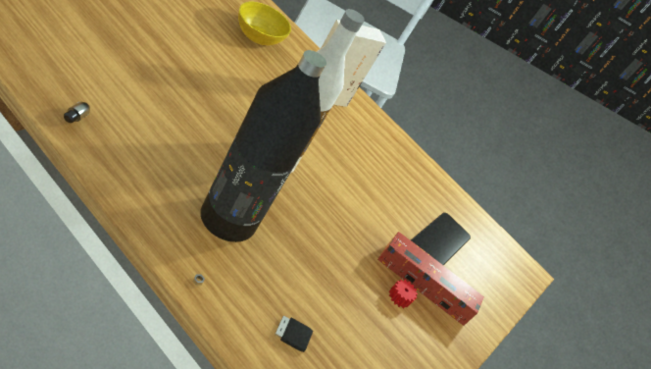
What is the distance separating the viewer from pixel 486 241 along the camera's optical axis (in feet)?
3.894

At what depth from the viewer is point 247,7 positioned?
1298 millimetres

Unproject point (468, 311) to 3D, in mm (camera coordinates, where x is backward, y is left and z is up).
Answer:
(-994, -225, -200)

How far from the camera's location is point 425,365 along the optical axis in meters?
0.926

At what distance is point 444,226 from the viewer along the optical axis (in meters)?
1.149

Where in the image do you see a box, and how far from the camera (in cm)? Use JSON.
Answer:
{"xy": [431, 279], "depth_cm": 99.6}

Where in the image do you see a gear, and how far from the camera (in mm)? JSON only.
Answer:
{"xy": [403, 293], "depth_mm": 972}

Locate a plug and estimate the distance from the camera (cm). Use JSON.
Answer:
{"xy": [76, 112], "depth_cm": 93.1}

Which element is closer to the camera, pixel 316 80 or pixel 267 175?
pixel 316 80

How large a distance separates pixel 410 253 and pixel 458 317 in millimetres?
128

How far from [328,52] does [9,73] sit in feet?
1.559

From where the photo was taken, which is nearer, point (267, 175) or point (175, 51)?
point (267, 175)

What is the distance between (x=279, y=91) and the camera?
764 millimetres

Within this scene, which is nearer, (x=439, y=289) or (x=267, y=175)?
(x=267, y=175)

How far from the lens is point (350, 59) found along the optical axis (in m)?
1.180

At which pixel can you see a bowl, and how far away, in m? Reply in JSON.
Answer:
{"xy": [263, 23], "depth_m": 1.328}

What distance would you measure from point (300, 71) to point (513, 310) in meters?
0.605

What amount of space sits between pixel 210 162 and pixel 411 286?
0.372m

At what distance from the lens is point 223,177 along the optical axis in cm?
86.3

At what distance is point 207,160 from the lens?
3.311 feet

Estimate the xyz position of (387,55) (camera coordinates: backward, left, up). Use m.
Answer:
(-2.453, -0.243, 0.502)
